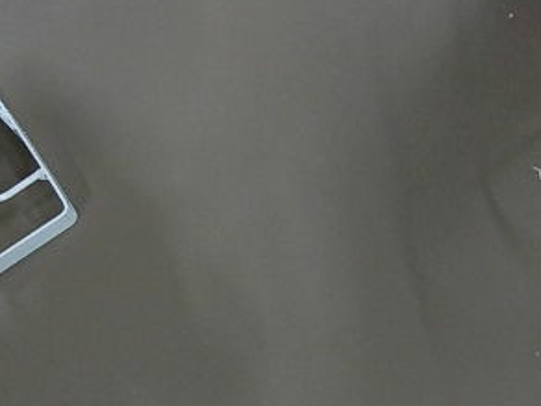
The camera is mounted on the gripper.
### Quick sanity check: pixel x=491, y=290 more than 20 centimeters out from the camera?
Yes

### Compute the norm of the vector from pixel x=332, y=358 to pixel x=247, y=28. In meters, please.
0.179 meters

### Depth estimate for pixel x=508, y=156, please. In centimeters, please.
41.6 centimeters

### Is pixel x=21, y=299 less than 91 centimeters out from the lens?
Yes

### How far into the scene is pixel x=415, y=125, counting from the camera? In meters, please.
0.427 meters

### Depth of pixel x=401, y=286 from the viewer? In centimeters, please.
40.1 centimeters

